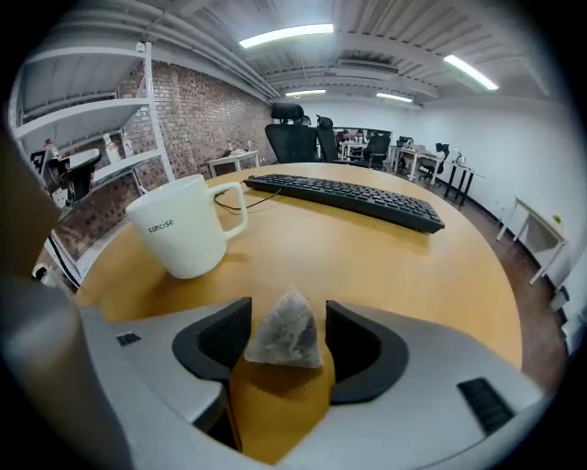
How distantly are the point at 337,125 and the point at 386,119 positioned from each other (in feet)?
4.891

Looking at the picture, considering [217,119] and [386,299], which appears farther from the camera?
[217,119]

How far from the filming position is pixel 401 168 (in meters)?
3.132

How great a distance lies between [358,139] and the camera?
298.7 centimetres

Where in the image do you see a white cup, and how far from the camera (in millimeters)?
[182,238], 112 millimeters

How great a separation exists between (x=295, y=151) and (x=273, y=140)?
22.1cm

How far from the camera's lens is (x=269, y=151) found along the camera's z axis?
4065 millimetres

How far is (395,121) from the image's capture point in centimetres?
286.9

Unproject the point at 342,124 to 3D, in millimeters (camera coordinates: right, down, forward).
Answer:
(1465, -3296, 3431)

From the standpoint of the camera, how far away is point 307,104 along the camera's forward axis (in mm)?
3273

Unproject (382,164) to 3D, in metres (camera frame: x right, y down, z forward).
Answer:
(1.489, -1.168, 1.982)

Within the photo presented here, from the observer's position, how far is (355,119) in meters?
3.233

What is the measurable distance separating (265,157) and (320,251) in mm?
4447

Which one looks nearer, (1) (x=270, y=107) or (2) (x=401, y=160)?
(2) (x=401, y=160)

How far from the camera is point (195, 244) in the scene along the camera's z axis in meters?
0.123

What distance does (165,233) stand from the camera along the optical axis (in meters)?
0.101

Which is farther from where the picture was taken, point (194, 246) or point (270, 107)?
point (270, 107)

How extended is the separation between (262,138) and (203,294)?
14.587ft

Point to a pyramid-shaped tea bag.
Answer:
(286,331)
